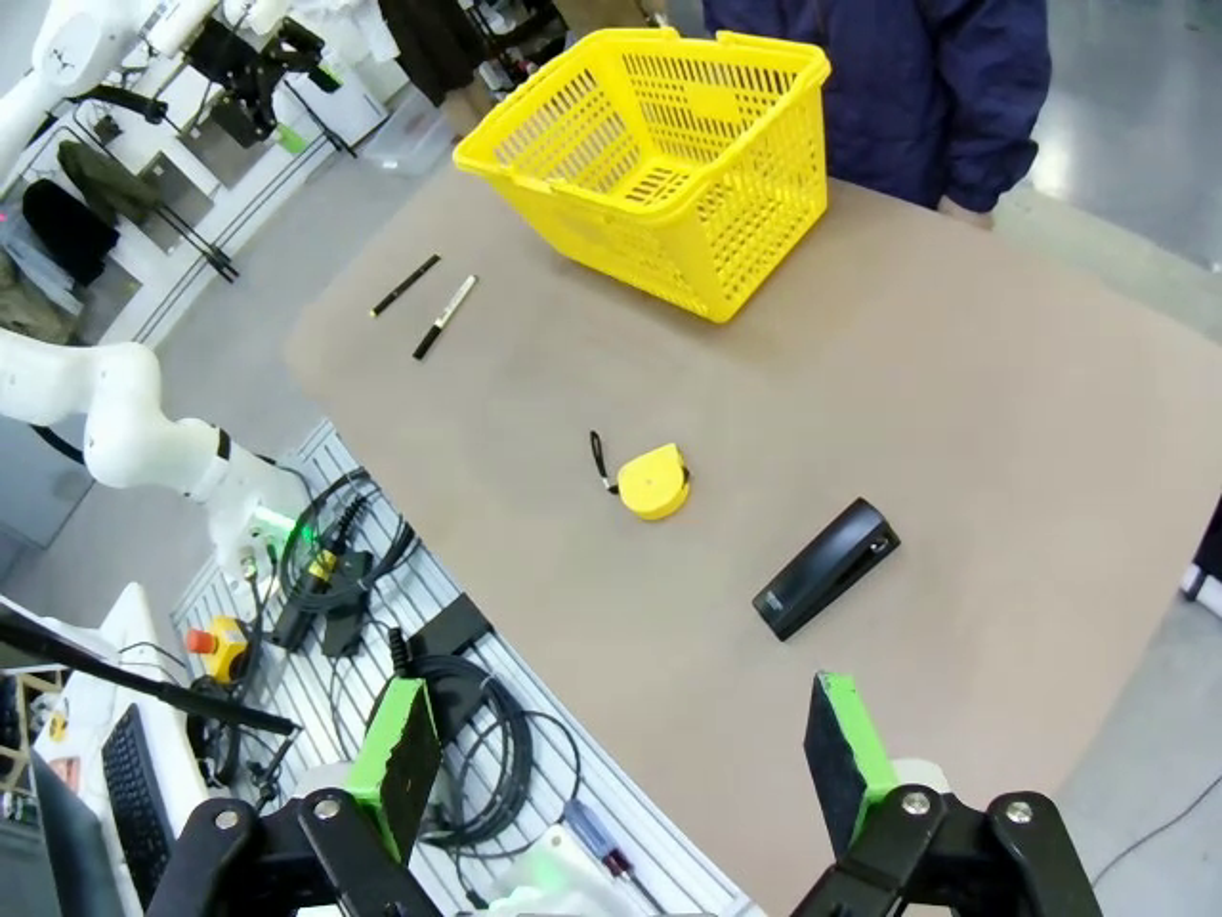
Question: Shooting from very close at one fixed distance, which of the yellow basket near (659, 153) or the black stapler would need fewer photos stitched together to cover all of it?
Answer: the black stapler

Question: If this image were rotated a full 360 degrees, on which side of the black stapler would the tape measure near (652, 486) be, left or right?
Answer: left

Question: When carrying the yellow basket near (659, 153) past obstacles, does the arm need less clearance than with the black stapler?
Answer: no

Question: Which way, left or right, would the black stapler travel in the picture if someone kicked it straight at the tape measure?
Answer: left

